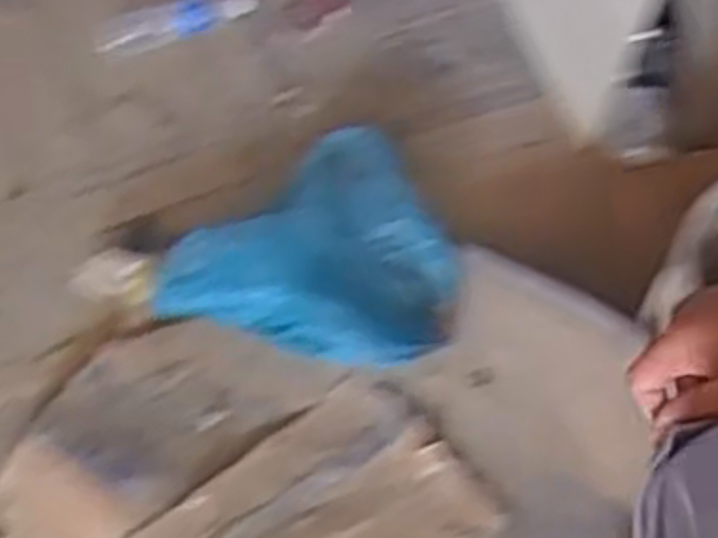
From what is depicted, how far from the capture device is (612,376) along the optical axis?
147.5 cm

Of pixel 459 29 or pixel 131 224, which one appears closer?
pixel 131 224

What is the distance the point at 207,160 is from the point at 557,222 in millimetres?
499

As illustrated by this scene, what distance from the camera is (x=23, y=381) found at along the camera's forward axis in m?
1.610

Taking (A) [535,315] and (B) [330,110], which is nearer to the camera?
(A) [535,315]

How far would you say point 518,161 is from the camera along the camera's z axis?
5.723 ft

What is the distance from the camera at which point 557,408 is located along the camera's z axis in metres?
1.502

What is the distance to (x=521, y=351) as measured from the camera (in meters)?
1.544

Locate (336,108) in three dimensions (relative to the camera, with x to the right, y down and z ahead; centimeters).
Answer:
(-3.2, -22.9, 178.5)

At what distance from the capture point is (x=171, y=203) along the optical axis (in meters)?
1.730

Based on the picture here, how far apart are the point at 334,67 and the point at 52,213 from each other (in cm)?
46.2

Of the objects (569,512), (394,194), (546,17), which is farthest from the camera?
(546,17)

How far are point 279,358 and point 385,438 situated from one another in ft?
0.575

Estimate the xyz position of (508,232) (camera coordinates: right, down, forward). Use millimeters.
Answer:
(206, -51, 1699)

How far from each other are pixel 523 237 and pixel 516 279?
0.121m

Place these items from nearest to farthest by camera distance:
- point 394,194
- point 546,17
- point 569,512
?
point 569,512 → point 394,194 → point 546,17

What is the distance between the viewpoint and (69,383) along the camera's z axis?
157.0 centimetres

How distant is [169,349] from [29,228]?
11.32 inches

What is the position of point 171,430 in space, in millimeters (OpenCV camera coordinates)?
(-234, 202, 1537)

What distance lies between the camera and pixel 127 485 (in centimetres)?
148.8

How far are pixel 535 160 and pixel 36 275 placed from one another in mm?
703

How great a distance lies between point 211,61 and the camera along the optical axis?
1.824 metres

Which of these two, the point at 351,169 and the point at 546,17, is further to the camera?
the point at 546,17
